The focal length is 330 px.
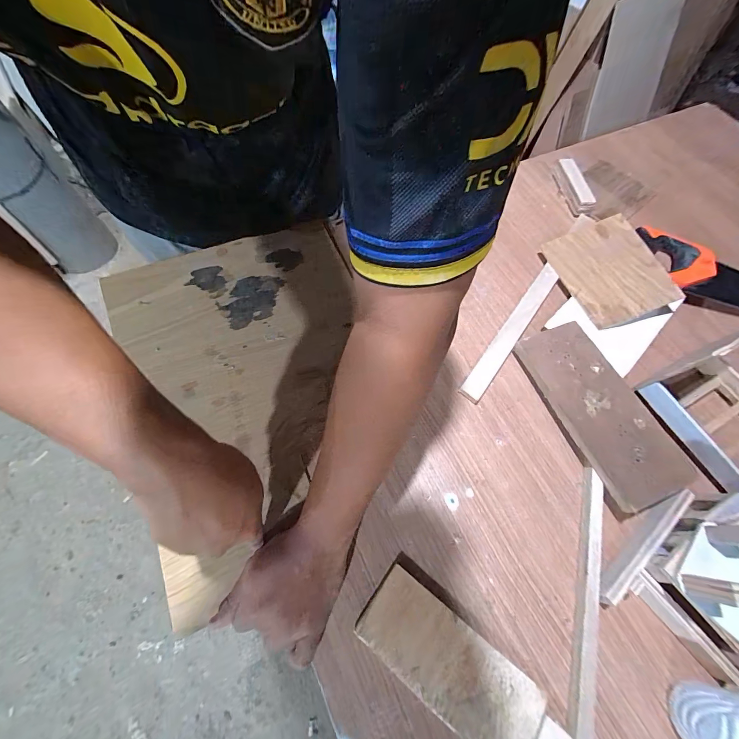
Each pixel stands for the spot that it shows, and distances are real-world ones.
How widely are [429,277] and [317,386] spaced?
0.280 meters

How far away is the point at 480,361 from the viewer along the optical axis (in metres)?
0.459

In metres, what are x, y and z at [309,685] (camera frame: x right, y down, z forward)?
(-0.157, 0.829, 0.877)

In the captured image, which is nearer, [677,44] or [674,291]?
[674,291]

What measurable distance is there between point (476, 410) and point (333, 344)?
0.698 ft

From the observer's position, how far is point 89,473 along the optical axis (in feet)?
3.467

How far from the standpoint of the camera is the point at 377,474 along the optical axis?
11.28 inches

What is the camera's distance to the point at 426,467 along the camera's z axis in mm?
408

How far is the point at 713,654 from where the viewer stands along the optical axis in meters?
0.324

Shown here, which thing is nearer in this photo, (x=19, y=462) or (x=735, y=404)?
(x=735, y=404)

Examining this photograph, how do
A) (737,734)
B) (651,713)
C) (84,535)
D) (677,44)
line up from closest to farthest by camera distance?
(737,734), (651,713), (84,535), (677,44)

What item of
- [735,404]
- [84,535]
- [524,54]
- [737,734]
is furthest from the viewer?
[84,535]

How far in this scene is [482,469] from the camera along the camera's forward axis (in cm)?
41.0

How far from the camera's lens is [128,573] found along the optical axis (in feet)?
3.169

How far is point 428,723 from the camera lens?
31.0cm

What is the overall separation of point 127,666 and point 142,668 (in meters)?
0.039

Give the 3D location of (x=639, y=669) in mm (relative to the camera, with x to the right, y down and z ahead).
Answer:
(274, 304, 338)

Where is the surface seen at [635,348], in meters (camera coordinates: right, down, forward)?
(0.385, -0.030, 0.483)

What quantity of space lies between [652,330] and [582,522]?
30.5 cm

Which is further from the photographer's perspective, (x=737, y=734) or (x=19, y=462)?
(x=19, y=462)

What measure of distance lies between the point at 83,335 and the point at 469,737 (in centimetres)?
45.2

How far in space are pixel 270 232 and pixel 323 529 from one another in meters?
0.432

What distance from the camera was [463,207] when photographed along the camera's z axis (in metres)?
0.171
